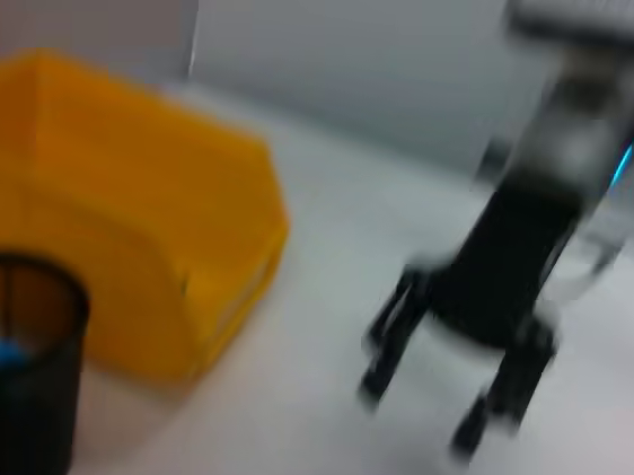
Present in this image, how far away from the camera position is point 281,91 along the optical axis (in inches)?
34.64

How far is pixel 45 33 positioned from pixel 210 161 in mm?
180

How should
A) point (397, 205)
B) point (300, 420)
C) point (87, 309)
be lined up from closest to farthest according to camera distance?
1. point (87, 309)
2. point (300, 420)
3. point (397, 205)

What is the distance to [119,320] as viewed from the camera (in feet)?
1.380

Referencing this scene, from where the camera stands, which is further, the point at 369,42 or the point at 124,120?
the point at 369,42

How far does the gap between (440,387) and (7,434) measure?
0.293 metres

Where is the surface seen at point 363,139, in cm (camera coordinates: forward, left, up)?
(87.4, -5.9, 12.5)

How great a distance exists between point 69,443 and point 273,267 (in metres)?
0.189

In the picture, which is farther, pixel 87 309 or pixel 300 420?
pixel 300 420

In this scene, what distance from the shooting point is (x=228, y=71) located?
868 mm

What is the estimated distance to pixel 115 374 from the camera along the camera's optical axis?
433 millimetres

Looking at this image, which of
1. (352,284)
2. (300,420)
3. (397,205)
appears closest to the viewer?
(300,420)

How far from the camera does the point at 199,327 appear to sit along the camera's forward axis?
39.6 centimetres

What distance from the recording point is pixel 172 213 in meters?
0.519

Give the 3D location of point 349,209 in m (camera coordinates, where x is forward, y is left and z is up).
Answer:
(0.666, -0.031, 0.027)

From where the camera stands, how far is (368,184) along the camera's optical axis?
716 millimetres

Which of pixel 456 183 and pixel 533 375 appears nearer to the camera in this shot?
pixel 533 375

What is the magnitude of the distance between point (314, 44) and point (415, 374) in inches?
19.21

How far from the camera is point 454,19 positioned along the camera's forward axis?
819 mm

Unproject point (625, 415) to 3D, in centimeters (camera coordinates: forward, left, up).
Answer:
(51.8, -23.1, -13.4)

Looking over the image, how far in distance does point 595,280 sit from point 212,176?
0.393m

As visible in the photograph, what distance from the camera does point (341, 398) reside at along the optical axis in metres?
0.461

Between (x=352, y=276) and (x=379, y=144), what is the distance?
1.147 ft
